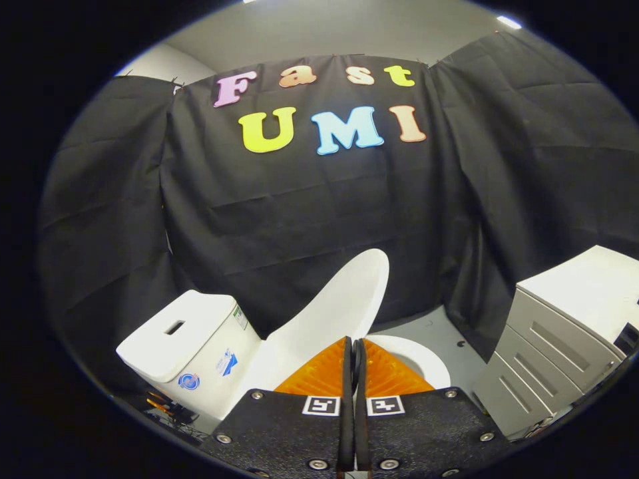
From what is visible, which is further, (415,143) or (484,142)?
(415,143)

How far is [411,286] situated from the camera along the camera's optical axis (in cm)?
117.4

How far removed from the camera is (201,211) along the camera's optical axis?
1.075 m

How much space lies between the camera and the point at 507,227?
705 mm

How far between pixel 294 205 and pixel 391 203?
505 mm

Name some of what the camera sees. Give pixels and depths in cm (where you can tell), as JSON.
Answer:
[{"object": "white toilet lid", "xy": [338, 303]}, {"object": "white seat ring", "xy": [422, 359]}, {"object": "grey drawer cabinet", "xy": [552, 338]}, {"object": "white tank", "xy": [192, 332], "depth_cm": 36.2}]

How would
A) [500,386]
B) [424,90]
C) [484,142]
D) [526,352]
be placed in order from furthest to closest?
[424,90], [484,142], [500,386], [526,352]

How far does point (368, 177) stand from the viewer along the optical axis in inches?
42.50

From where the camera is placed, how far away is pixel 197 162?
1022mm

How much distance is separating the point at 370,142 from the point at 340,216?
50.2 cm

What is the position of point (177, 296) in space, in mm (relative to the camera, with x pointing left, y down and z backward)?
(785, 328, -958)

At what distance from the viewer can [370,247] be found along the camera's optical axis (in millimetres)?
1125

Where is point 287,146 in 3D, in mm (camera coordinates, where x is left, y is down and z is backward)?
(190, -565, -1057)

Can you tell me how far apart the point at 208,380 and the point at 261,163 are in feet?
3.536

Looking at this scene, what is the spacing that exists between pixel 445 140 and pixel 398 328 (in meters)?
1.245

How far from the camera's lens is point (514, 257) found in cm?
67.4

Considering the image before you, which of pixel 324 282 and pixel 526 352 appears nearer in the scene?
pixel 526 352

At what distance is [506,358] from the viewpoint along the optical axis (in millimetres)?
298
